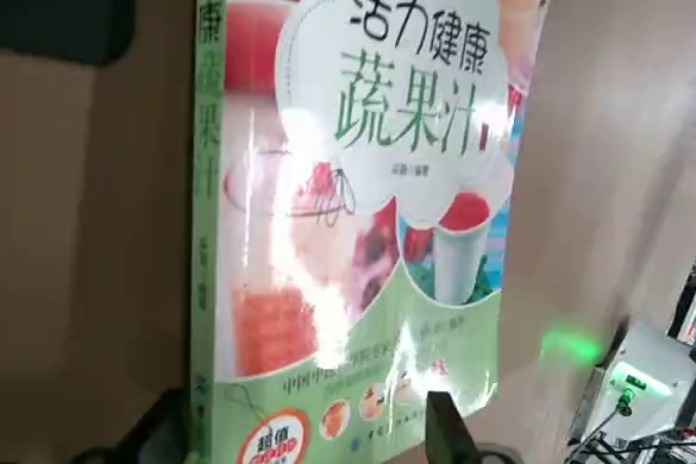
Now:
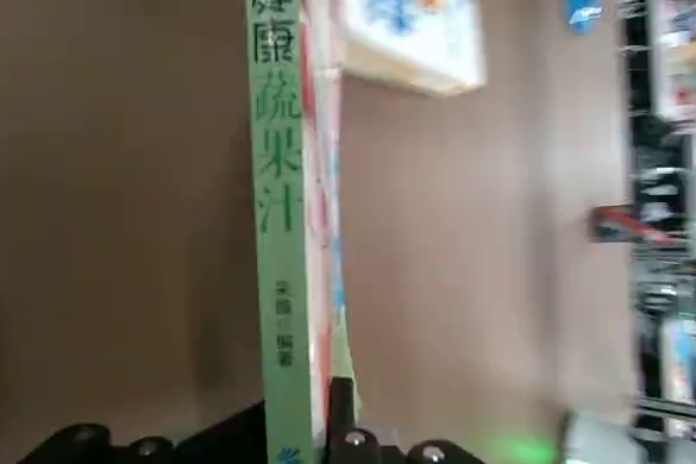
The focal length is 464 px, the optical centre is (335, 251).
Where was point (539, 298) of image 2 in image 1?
[662, 184]
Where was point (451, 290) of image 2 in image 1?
[623, 116]
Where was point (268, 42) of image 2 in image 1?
moved
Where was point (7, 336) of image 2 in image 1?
out of view
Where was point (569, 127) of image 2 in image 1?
out of view
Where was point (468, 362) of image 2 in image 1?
[600, 211]
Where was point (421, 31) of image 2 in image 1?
out of view
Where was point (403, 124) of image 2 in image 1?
out of view
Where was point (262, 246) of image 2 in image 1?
moved
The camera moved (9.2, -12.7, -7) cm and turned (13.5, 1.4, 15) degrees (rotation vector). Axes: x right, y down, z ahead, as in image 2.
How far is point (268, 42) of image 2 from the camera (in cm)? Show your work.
Match in image 1: it moved, so can't triangulate
Depth ≈ 9.8 cm
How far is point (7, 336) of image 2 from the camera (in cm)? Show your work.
Match in image 1: out of view, so can't triangulate
Depth ≈ 20.2 cm
